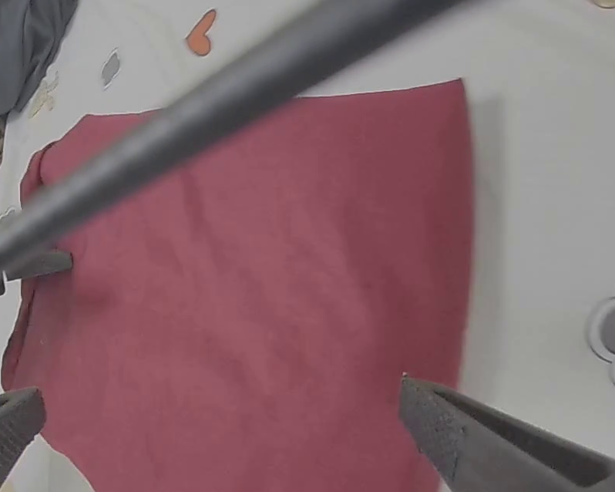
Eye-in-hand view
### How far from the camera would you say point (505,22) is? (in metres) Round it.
Roughly 0.18 metres.

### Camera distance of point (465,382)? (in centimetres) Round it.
The camera is 18 centimetres from point (465,382).

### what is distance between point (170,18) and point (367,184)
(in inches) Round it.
It comes to 11 inches.

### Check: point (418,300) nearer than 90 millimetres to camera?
Nope

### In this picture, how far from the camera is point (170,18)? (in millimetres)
Roughly 319 millimetres.

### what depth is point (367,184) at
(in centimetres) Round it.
I'd say 18 centimetres.

